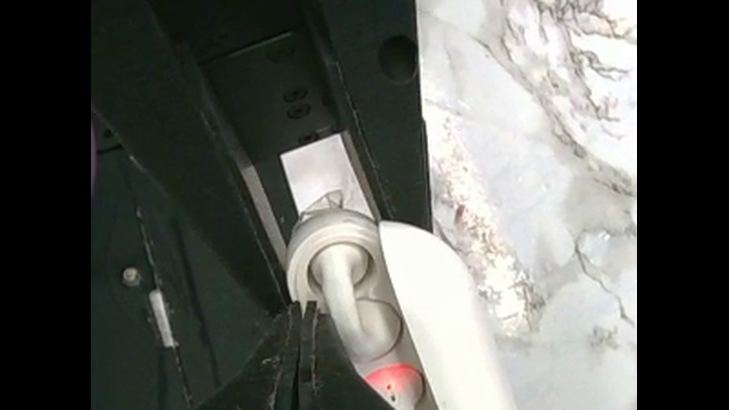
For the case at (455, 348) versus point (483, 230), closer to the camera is the case at (455, 348).
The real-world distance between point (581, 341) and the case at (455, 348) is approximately 28.8 centimeters.
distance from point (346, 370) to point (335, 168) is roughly 34.0 centimeters
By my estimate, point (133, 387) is 41.3 centimeters from the camera.
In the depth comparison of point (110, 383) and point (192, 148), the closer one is point (192, 148).
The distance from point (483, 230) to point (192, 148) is 30.3 centimeters.
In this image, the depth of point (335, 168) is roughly 44.3 centimeters.
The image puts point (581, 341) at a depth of 40.1 centimeters.
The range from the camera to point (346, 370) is 10.7 centimeters.
